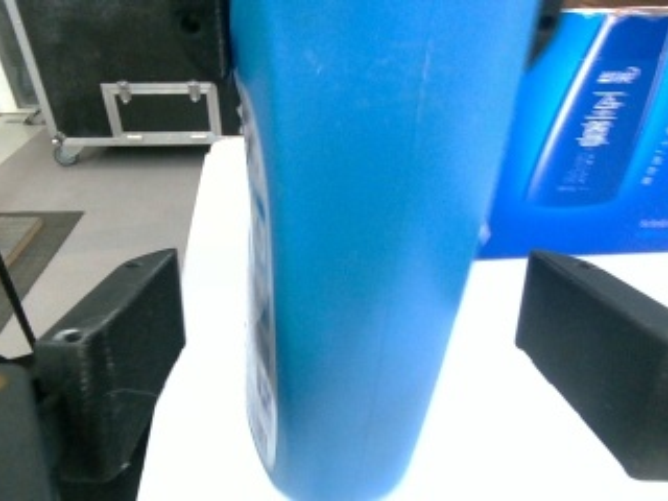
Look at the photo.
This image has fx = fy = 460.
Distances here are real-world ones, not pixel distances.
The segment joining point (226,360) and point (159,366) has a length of 17 centimetres.
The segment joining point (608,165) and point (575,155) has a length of 3 centimetres.
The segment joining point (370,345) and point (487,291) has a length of 25 centimetres.
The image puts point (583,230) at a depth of 33 centimetres.
